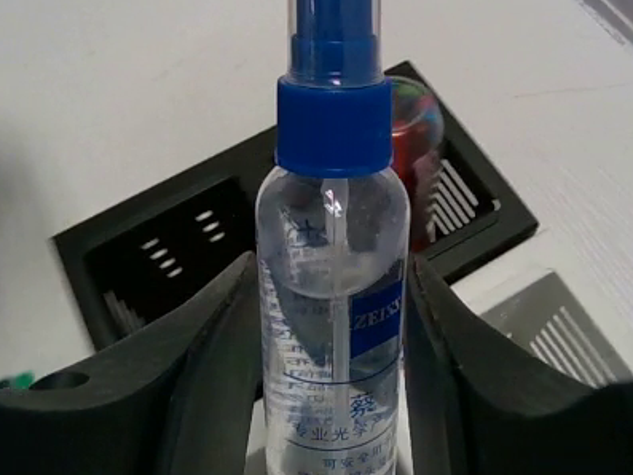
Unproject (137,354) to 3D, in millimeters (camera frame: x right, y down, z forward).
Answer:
(-25, 16, 89)

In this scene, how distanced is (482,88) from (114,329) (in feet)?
1.017

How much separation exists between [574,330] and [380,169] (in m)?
0.176

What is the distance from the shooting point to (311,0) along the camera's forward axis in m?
0.108

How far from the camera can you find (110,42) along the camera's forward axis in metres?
0.502

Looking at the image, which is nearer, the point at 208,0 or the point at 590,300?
the point at 590,300

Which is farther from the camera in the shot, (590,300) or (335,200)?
(590,300)

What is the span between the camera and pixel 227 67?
0.479m

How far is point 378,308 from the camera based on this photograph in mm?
129

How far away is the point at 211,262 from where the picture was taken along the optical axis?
13.77 inches

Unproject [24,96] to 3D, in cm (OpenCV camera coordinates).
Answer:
(-22.4, -10.9, 48.8)

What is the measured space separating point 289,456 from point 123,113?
380 millimetres

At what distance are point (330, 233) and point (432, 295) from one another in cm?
2.3

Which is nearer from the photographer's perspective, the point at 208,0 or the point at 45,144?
the point at 45,144

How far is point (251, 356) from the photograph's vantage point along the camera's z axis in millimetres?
127

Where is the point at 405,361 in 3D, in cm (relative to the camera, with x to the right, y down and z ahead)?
(1.9, 2.6, 13.0)

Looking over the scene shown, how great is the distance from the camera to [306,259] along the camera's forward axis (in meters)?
0.123

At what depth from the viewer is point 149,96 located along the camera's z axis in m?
0.475

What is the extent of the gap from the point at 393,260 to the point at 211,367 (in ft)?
0.158

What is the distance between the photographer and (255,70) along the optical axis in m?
0.474

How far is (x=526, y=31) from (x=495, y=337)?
0.430 metres

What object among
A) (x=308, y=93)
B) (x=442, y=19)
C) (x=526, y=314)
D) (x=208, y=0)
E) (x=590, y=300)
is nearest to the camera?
(x=308, y=93)

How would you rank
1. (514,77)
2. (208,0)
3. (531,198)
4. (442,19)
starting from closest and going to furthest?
1. (531,198)
2. (514,77)
3. (442,19)
4. (208,0)
